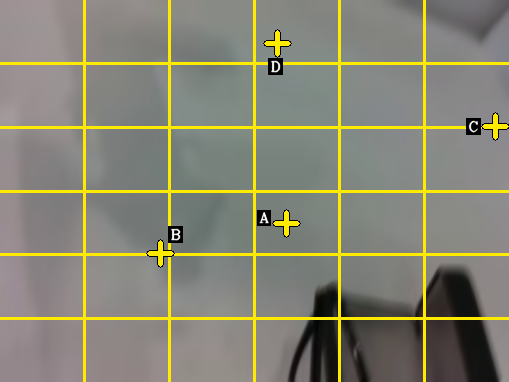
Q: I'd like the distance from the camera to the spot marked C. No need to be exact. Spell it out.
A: five hundred fifty-six millimetres
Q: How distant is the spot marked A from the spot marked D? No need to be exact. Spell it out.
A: two hundred fourteen millimetres
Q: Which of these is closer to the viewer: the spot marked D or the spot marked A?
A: the spot marked A
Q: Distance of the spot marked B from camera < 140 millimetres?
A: no
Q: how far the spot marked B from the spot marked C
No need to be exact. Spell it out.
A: four hundred thirty-five millimetres
